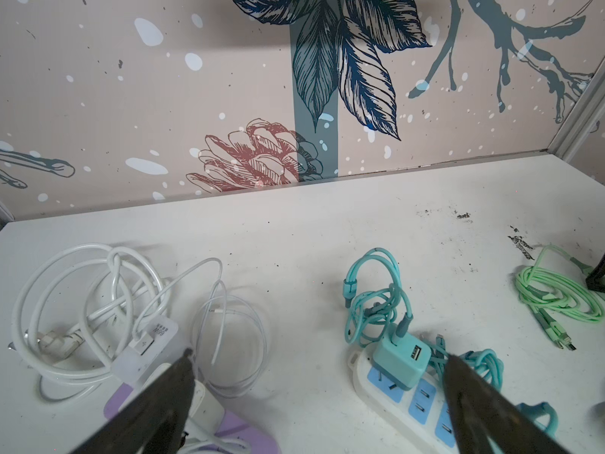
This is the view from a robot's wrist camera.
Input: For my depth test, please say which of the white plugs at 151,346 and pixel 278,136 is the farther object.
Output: pixel 278,136
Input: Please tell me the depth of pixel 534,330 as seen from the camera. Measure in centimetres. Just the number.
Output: 29
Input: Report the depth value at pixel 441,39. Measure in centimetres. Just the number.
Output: 43
